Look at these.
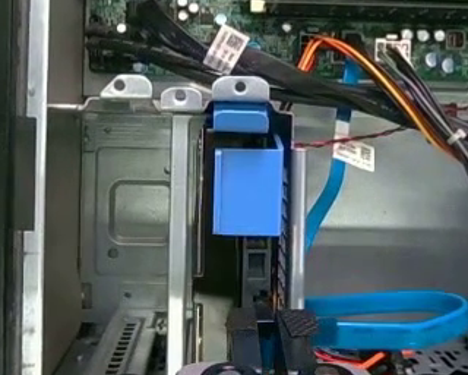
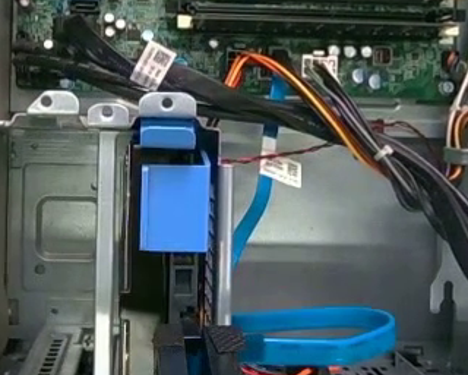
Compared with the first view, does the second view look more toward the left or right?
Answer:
right
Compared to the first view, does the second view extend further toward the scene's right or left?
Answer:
right
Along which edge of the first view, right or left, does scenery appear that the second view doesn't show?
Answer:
left
